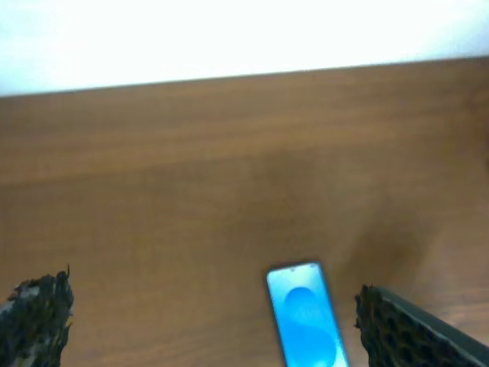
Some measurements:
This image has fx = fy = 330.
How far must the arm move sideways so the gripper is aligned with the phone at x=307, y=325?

11.0 cm to the right.

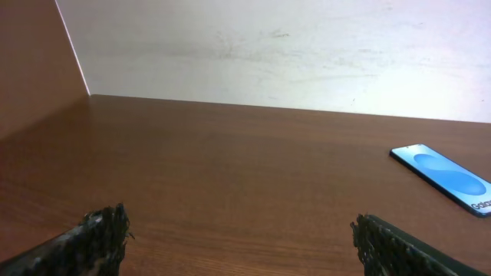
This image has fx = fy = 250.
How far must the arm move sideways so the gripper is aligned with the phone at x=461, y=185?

31.6 cm to the right.

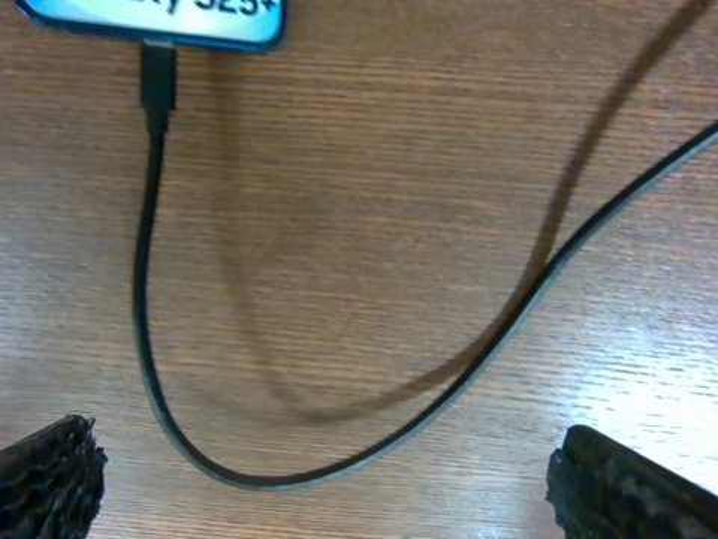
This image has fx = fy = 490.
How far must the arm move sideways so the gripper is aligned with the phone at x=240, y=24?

2.8 cm to the left.

